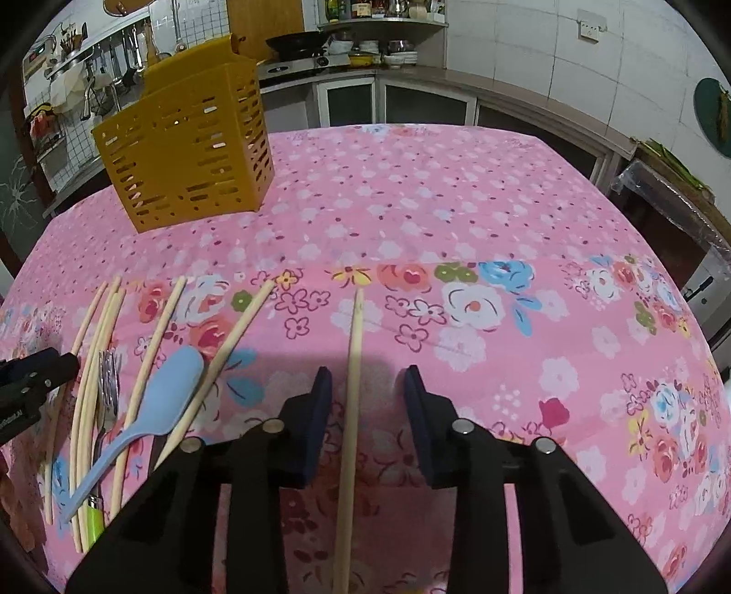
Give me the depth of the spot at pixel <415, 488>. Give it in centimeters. 10 cm
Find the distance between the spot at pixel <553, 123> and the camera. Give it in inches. 22 in
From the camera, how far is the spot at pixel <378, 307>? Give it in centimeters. 15 cm
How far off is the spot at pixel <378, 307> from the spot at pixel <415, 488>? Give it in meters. 0.09 m
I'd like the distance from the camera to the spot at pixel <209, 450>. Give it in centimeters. 7 cm
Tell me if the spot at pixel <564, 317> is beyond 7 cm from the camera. Yes
